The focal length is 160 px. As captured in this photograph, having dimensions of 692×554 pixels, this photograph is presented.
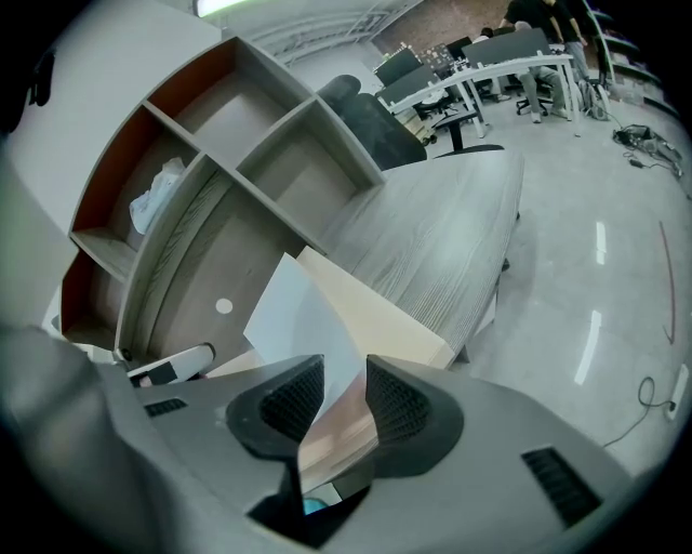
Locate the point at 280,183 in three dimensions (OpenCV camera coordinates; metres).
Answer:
(-0.178, -0.253, 0.395)

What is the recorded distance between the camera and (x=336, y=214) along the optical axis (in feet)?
1.62

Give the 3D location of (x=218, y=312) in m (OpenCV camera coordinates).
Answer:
(-0.374, 0.108, 0.406)

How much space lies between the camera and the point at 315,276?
25.0 centimetres

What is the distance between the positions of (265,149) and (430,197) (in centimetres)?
37.9

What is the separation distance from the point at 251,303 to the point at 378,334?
0.45 m

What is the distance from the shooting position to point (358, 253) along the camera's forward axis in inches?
12.22

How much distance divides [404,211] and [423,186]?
0.07 m

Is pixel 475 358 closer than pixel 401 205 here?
No

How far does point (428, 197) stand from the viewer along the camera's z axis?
10.24 inches

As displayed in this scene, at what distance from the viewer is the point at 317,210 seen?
1.540 feet

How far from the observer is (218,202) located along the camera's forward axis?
0.33 meters

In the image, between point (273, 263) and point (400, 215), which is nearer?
point (400, 215)

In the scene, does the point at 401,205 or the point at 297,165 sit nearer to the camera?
the point at 401,205

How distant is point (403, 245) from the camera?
243mm

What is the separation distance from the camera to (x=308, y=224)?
470 mm

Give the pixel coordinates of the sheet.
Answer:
(303, 315)

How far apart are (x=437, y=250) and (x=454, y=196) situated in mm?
113
